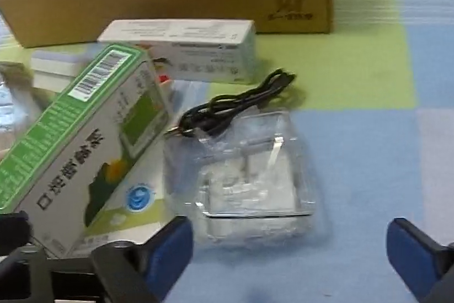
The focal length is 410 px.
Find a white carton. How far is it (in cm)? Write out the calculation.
Pixel: (218, 51)
Endpoints: (177, 79), (178, 19)
Apparent span = √((178 - 177)² + (79 - 19)²) = 60 px
Actual span ≈ 4.5 cm
Distance = focal length × actual span / apparent span = 410 × 4.5 / 60 = 30.8 cm
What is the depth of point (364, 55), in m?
0.304
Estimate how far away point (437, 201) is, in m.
0.218
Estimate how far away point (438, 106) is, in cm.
26.4
